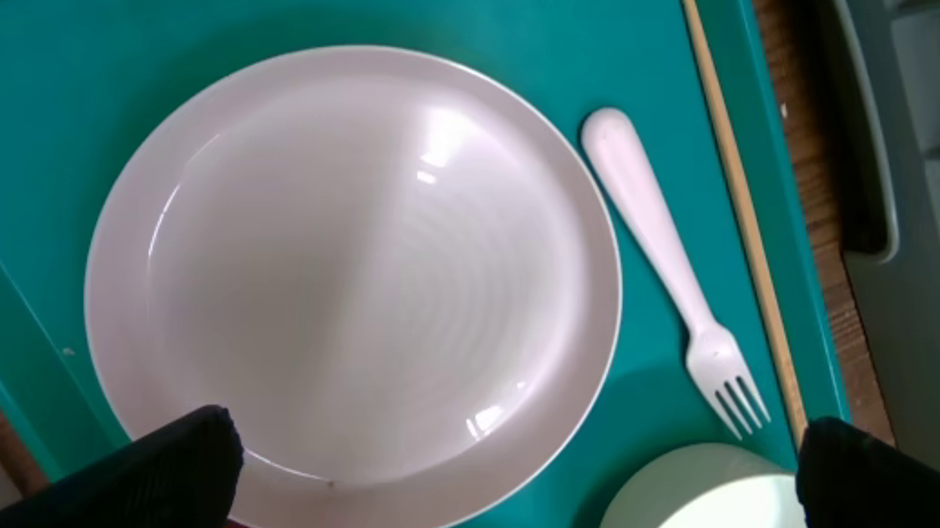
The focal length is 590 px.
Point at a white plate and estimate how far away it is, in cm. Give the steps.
Position in the image: (356, 264)
Endpoints: (158, 128), (553, 453)
Apparent size = sqrt((553 - 158)**2 + (453 - 128)**2) = 512 px
True size ~ 18.5 cm
Distance from the camera = focal length * true size / apparent size = 590 * 18.5 / 512 = 21.3 cm
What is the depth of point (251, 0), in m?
0.203
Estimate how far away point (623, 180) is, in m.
0.233
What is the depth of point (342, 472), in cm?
23.9
